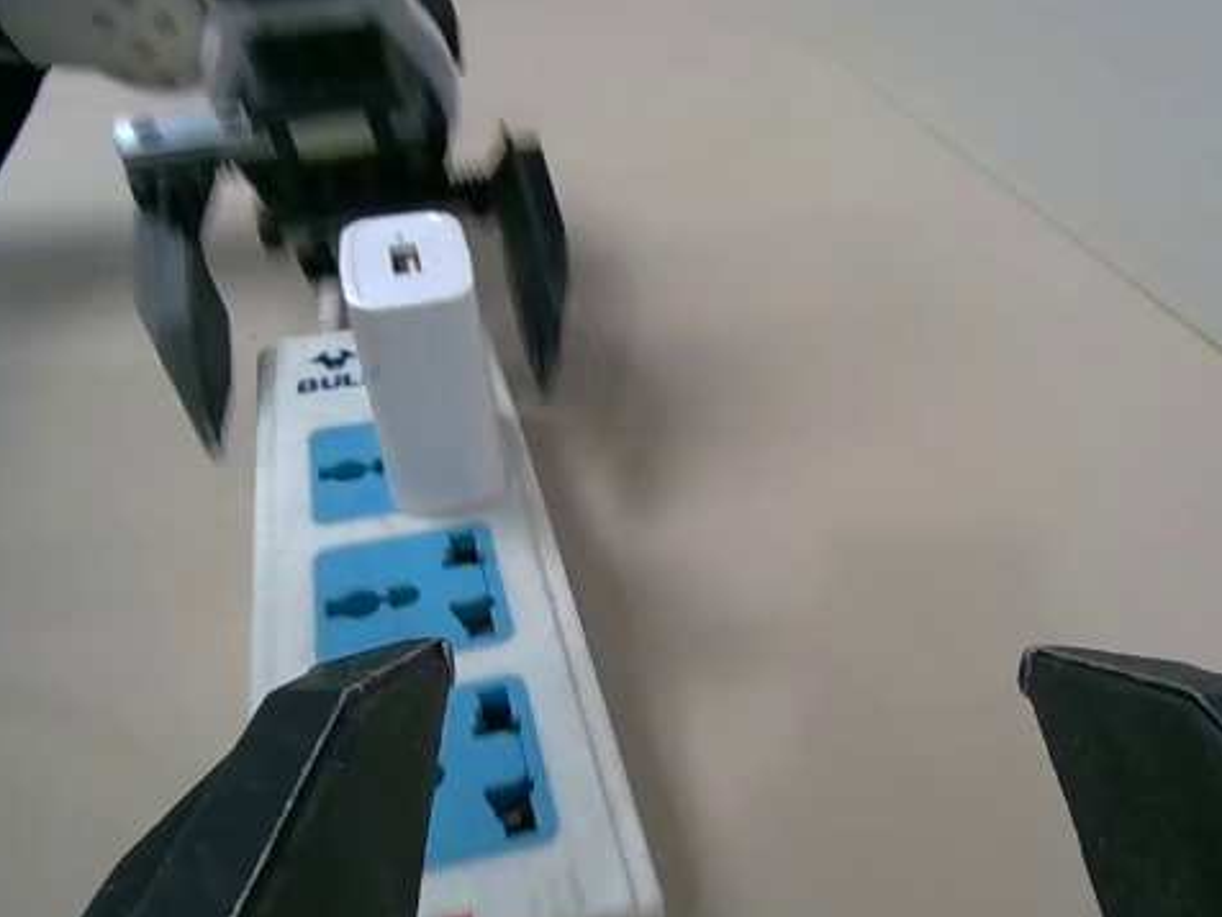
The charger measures 1 inch across.
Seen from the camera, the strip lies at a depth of 6 inches.
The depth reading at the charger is 7 inches.
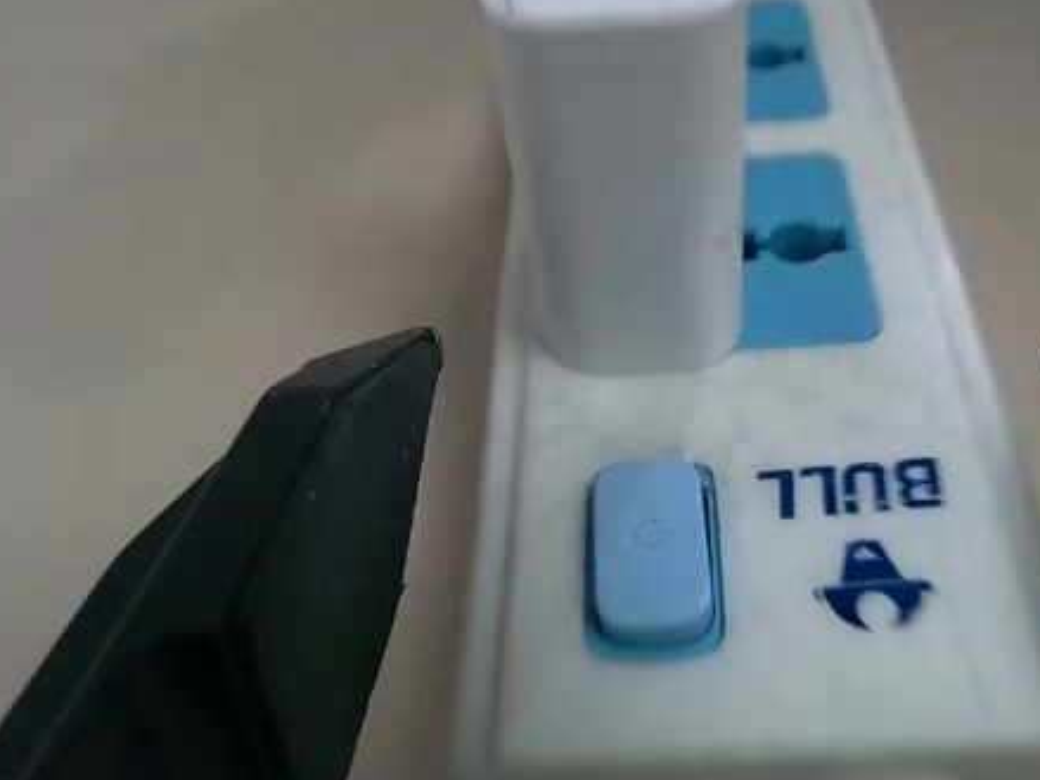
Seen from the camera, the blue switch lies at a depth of 3 inches.
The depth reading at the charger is 3 inches.
